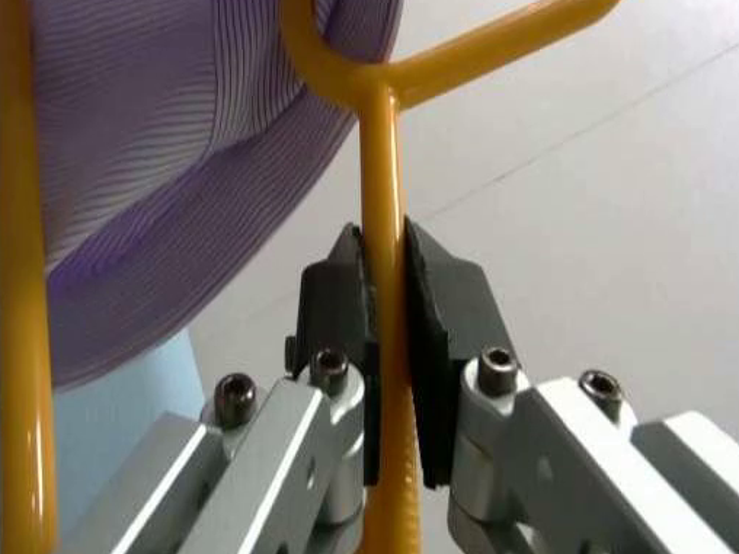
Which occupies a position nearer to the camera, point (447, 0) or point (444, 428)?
point (444, 428)

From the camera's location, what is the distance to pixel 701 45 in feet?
2.719

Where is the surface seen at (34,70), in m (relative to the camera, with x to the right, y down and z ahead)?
(-0.102, -0.047, 0.135)

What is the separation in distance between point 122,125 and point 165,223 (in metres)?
0.030

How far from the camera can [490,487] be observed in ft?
0.295

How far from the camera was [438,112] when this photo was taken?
772mm

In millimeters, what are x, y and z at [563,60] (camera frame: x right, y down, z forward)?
(324, -274, 814)

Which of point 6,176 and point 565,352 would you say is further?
point 565,352

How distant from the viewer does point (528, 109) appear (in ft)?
2.571

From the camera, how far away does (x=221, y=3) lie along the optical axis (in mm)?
144

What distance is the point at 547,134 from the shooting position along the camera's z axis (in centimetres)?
76.9

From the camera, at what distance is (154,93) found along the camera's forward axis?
13.9 cm

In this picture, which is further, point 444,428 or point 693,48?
point 693,48

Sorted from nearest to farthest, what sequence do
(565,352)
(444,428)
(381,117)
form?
(444,428), (381,117), (565,352)

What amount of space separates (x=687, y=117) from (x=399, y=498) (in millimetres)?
868

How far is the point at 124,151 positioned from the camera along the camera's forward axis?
0.135 m

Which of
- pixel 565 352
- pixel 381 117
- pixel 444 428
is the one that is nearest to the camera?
pixel 444 428

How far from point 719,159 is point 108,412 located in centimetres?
88.7

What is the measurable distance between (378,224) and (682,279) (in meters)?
0.720

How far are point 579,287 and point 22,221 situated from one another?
0.687m

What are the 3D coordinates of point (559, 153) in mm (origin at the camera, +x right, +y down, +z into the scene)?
(294, -146, 759)

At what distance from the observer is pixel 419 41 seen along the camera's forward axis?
83.0cm
